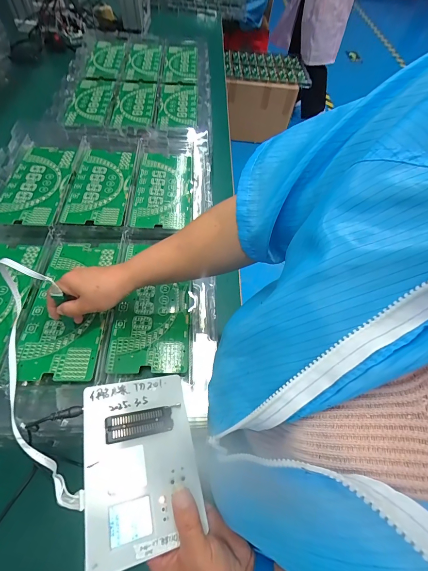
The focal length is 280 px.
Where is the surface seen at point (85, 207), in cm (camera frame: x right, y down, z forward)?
(-24.9, -15.1, 55.3)

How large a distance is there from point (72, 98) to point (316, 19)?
1.514 m

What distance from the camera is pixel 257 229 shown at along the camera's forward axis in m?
0.309

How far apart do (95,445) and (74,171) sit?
1.784 feet

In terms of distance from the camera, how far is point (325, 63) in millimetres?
1738

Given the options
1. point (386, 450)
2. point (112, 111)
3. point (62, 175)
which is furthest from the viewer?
point (112, 111)

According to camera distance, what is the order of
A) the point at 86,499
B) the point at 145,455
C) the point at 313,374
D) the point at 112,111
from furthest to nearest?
the point at 112,111 > the point at 145,455 > the point at 86,499 > the point at 313,374

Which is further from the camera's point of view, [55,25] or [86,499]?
[55,25]

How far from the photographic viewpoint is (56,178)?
1.934 feet

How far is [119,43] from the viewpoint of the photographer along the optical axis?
36.93 inches

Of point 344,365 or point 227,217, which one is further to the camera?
point 227,217

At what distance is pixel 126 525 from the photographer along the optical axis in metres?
0.252

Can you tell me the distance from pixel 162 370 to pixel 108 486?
15.7 cm

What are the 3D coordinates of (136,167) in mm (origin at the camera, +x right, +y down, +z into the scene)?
(-172, -260, 627)

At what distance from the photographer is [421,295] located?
5.95 inches

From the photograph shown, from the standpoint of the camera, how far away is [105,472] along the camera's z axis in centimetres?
26.6

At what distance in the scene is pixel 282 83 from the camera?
1.618 m

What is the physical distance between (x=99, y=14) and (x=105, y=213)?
1097 mm

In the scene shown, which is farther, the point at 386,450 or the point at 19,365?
the point at 19,365

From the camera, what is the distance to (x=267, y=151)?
0.307m

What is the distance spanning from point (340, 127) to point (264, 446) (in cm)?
26.3

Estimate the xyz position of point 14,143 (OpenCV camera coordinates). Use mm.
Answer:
(-446, -318, 637)

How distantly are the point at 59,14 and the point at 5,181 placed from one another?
96.0 centimetres
